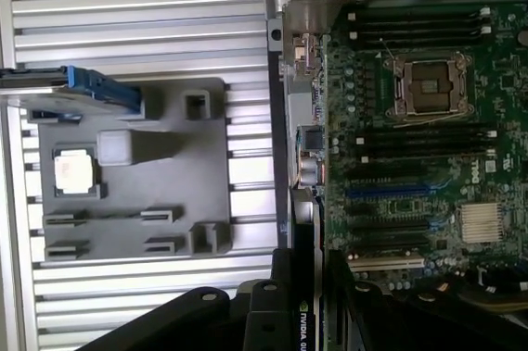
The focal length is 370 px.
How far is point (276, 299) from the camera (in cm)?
10.5
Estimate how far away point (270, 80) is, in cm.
41.4
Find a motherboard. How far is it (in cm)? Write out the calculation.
Position in the image: (435, 97)
Endpoints: (432, 6), (439, 274)
Size in the image = √((439 − 432)² + (274 − 6)²) = 268 px
Actual size ≈ 30.4 cm
Depth = focal length × actual size ÷ size in the image = 370 × 30.4 ÷ 268 = 42.0 cm
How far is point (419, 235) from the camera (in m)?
0.417
